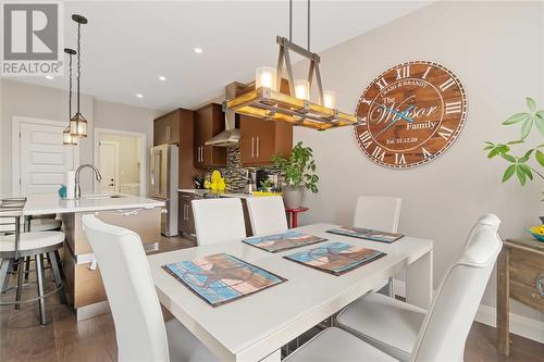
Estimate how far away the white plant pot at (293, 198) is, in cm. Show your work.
Endpoints: (293, 185), (293, 208)
Actual size ≈ 28.9 cm
Size in pixels = 208 - 185 = 23 px
Focal length ≈ 250 px
Depth = focal length · actual size / size in pixels = 250 · 28.9 / 23 = 314.1 cm
